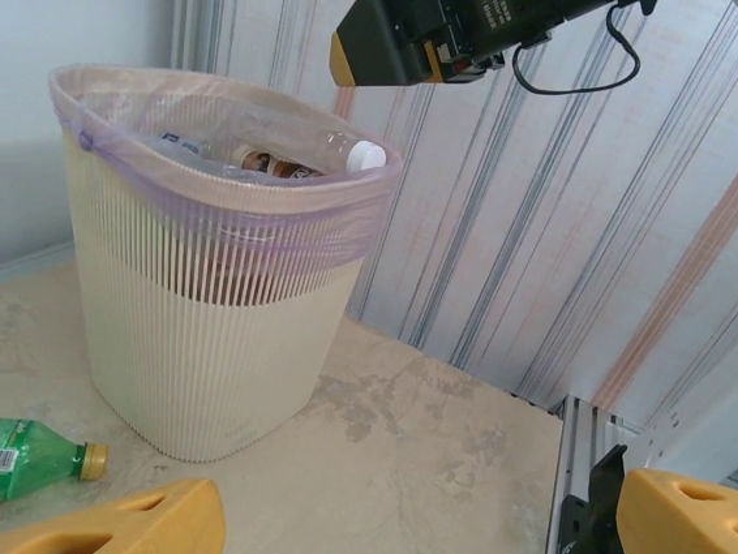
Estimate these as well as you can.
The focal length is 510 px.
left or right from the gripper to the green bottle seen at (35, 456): left
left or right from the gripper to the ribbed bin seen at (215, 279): left
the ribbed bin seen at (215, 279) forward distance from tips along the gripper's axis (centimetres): 27
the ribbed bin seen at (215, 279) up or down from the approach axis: down
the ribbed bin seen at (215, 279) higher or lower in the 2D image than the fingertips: higher
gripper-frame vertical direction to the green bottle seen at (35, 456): down
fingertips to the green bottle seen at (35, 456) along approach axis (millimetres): 235
